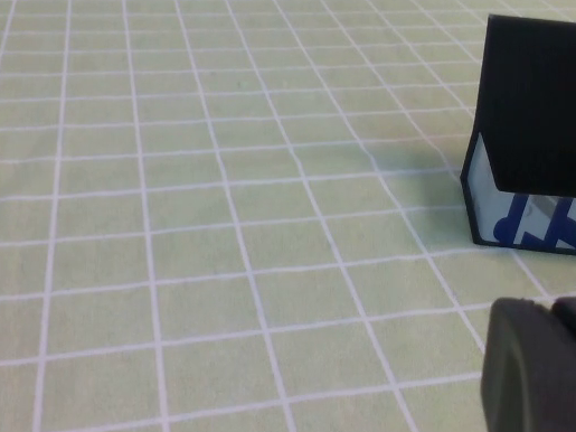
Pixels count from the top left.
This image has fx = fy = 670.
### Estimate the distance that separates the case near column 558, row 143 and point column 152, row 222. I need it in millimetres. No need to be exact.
236

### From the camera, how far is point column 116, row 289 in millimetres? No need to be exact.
335

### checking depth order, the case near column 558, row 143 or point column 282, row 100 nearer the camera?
case near column 558, row 143

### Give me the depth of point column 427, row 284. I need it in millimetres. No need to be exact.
354

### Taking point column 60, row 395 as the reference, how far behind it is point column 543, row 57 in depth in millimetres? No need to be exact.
107

